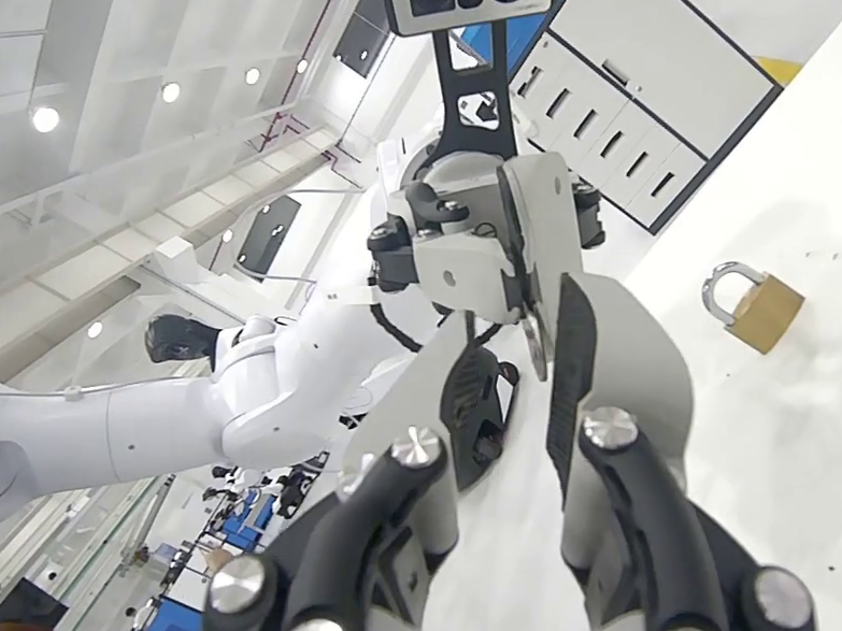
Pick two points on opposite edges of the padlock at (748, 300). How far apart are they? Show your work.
Actual span ≈ 4.2 cm
Opposite edges: (728, 331), (766, 274)
Apparent span = sqrt((766 - 728)^2 + (331 - 274)^2) = 69 px
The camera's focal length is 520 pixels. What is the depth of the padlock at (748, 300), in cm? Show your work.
Depth = focal length * actual span / apparent span = 520 * 4.2 / 69 = 31.7 cm
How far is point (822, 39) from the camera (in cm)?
183.8
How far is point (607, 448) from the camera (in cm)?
8.1
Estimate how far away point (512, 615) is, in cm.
44.6
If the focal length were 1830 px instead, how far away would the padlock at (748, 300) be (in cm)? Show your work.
Depth = focal length * actual span / apparent span = 1830 * 4.2 / 69 = 111.4 cm
